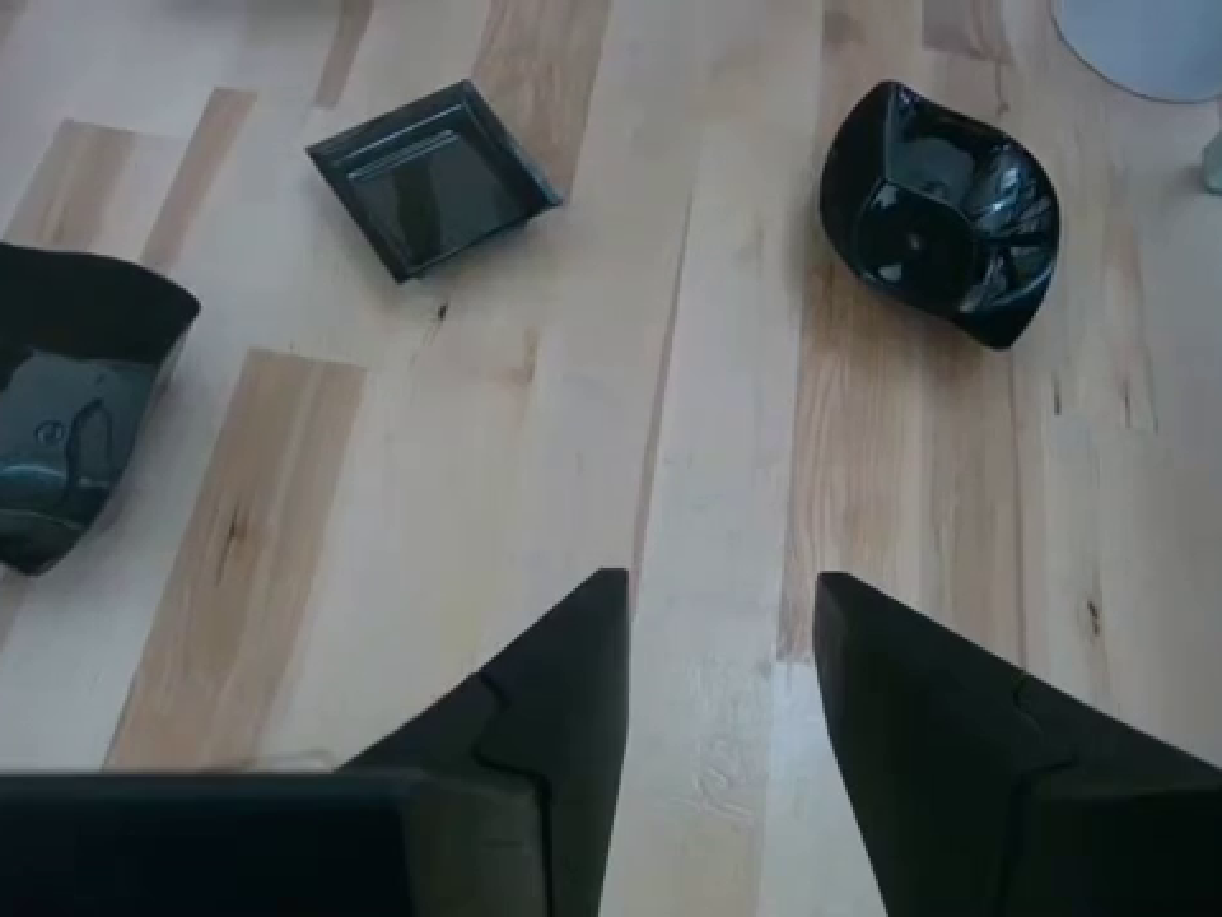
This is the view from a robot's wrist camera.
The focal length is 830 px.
Q1. What is the depth value of the square raised-rim black plate @ <436, 182>?
1: 1.046 m
2: 0.147 m
3: 0.282 m
4: 0.544 m
A1. 3: 0.282 m

Q2. Am I right that the square raised-rim black plate @ <436, 182> is wider than 0.049 m?
1: Yes
2: No
A2. 1: Yes

